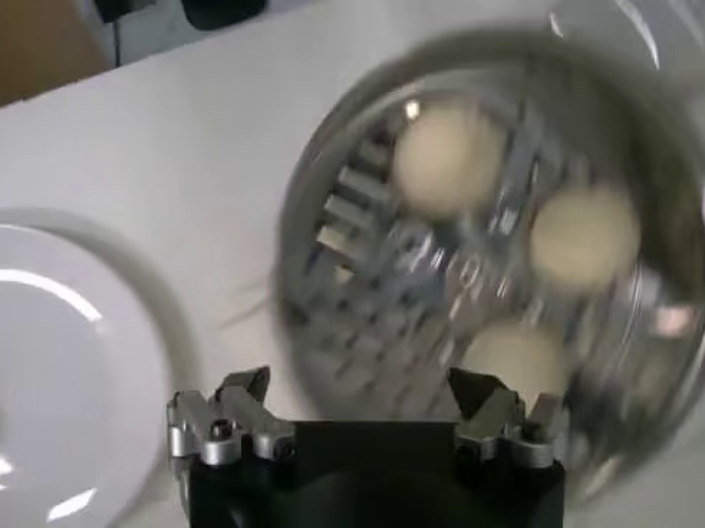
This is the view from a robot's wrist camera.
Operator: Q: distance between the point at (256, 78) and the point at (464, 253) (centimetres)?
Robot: Somewhere around 27.8 cm.
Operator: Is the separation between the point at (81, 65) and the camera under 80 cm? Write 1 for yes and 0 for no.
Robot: 0
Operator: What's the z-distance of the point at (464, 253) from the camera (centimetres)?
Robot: It's 35.8 cm away.
